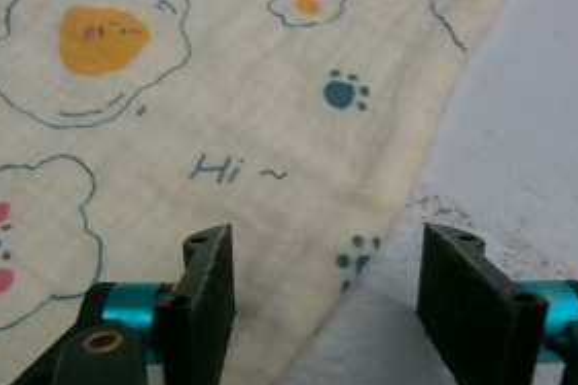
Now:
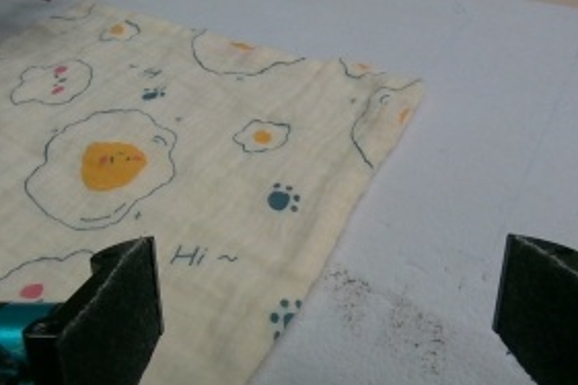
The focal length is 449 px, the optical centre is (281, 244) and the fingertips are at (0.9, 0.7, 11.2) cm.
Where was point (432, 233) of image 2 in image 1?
[553, 147]
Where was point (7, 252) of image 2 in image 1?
out of view
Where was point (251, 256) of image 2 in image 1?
[307, 172]
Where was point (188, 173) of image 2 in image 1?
[208, 54]
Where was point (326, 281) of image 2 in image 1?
[409, 209]
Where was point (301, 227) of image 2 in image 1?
[374, 133]
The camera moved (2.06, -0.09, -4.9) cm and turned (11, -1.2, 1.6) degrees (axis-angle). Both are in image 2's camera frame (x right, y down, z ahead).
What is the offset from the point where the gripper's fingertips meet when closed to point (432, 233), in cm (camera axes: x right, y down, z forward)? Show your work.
Same point in image 1: (553, 147)
Lens distortion: small
With the camera's turn undone = (553, 147) rotated by (-11, 1.2, -1.6) degrees = (558, 226)
Shift in x = 558 - 432 = 126 px
Pixels from centre = 558 - 281 = 277 px
Depth = (focal length * move right - pixels from centre * move ahead) / shift = (449 * 2.06 - 277 * (-4.9)) / 126 = (924.94 - (-1357.3)) / 126 = 2282.24 / 126 = 18.1 cm
Right of the camera = (x - centre x) * depth / focal length = (432 - 281) * 18.1 / 449 = 6.1 cm
Down from the camera = (y - centre y) * depth / focal length = (233 - 244) * 18.1 / 449 = -0.4 cm
Offset = (right, down, depth) - fingertips = (6.1, -0.4, 18.1) - (0.9, 0.7, 11.2) = (5.2, -1.1, 6.9) cm
Would closing now pinch that exact spot? no
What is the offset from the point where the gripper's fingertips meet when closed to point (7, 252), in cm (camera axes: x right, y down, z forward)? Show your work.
Same point in image 1: out of view, so can't triangulate
Depth by eye: about 18.7 cm
Right of the camera = (x - centre x) * depth / focal length = (7 - 281) * 18.7 / 449 = -11.4 cm
Down from the camera = (y - centre y) * depth / focal length = (252 - 244) * 18.7 / 449 = 0.3 cm
Offset = (right, down, depth) - fingertips = (-11.4, 0.3, 18.7) - (0.9, 0.7, 11.2) = (-12.3, -0.4, 7.5) cm
Would closing now pinch that exact spot? no
